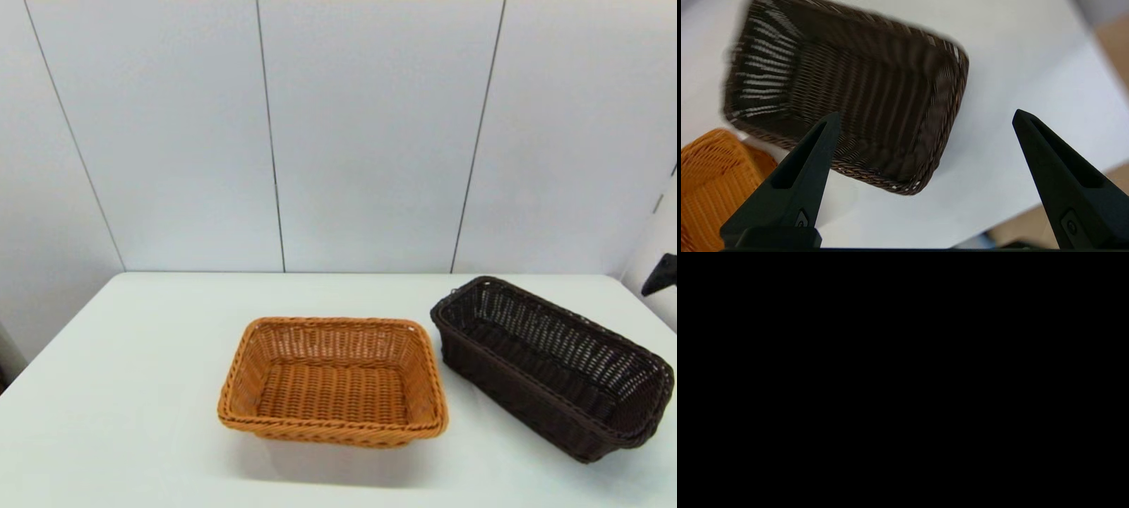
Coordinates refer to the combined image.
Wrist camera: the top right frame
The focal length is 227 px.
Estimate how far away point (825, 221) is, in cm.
43.6
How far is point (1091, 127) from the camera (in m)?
0.376
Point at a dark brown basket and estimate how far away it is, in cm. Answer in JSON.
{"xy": [849, 101], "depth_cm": 40.1}
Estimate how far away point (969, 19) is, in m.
0.388
